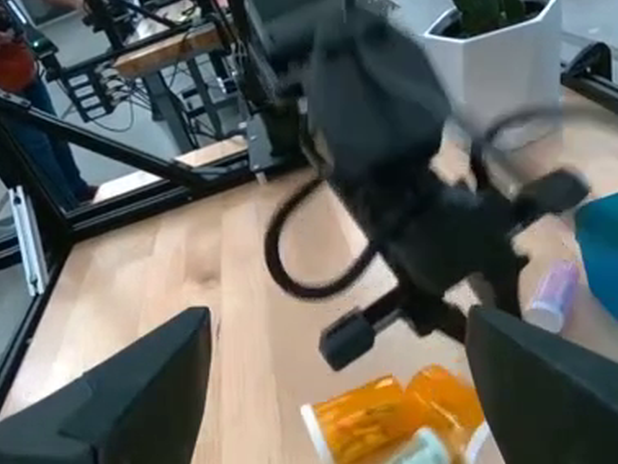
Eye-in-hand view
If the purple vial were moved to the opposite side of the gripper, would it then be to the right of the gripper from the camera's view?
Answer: no
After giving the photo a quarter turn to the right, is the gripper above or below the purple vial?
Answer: above
